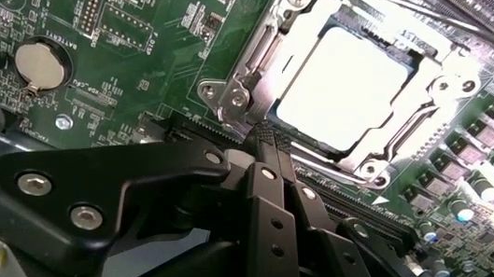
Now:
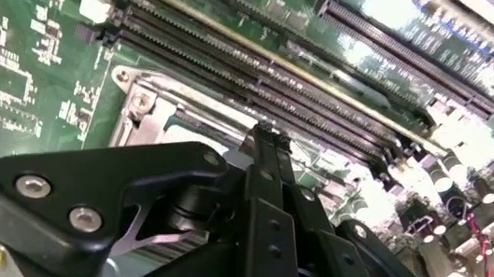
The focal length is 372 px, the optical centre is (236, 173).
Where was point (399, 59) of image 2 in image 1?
out of view
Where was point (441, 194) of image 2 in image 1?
out of view
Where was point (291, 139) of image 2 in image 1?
[467, 52]
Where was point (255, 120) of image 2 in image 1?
[432, 25]
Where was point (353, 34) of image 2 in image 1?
out of view
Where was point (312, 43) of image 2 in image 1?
out of view
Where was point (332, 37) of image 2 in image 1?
out of view
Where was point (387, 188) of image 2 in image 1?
out of view
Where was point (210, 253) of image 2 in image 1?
on the gripper
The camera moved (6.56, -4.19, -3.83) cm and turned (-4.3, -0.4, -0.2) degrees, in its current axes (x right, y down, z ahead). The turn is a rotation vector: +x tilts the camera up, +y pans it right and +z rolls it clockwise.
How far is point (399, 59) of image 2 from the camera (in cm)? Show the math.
Match in image 1: out of view, so can't triangulate
Depth ≈ 14.1 cm
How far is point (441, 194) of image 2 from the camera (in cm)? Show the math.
Match in image 1: out of view, so can't triangulate
Depth ≈ 19.5 cm
